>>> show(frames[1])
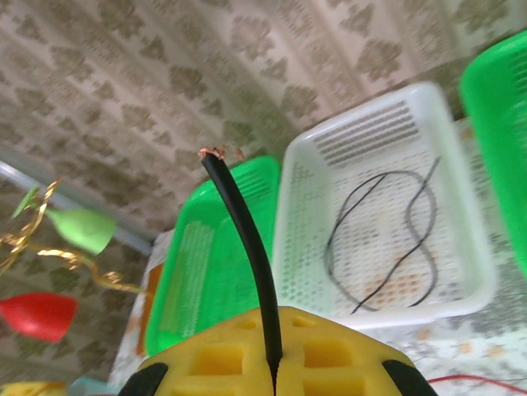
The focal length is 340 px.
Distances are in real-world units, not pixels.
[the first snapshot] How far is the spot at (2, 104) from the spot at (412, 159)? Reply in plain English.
My estimate is 77.3 cm.
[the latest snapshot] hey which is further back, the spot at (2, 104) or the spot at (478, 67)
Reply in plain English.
It would be the spot at (2, 104).
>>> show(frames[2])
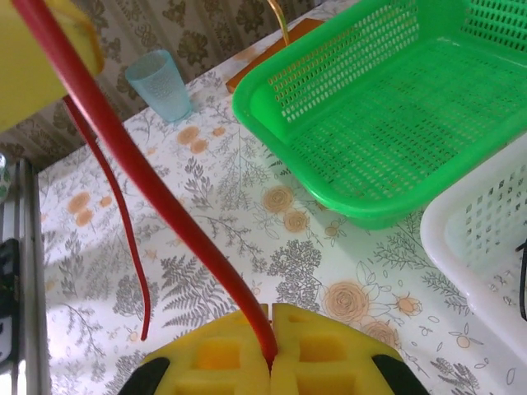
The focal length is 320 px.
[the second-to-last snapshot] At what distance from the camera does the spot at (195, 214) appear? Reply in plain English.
Close to 75.2 cm.
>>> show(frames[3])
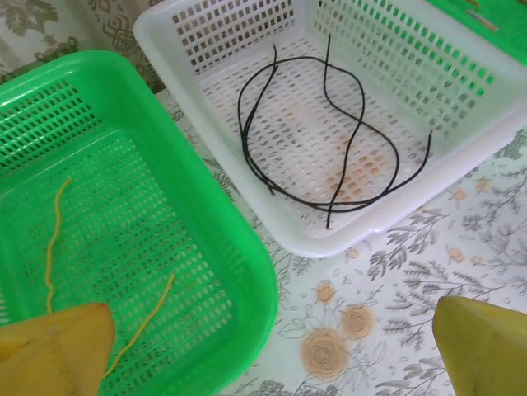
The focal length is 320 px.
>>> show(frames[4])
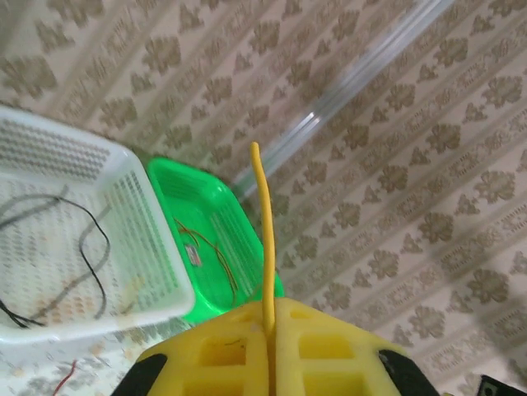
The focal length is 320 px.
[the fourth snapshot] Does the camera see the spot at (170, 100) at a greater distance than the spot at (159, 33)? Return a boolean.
true
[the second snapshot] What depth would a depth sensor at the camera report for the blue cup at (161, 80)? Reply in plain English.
Close to 48.3 cm.
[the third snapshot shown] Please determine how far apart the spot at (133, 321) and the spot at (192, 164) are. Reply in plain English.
Looks like 16.8 cm.
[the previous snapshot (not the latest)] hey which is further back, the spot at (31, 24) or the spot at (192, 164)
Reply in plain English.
The spot at (31, 24) is farther.
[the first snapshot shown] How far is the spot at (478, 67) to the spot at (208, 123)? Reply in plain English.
Around 44.5 cm, point to point.
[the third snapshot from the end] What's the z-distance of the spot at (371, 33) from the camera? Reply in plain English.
Approximately 43.4 cm.
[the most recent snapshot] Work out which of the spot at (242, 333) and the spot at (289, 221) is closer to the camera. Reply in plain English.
That's the spot at (242, 333).
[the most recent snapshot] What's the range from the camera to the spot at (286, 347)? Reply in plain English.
Its depth is about 6.7 cm.
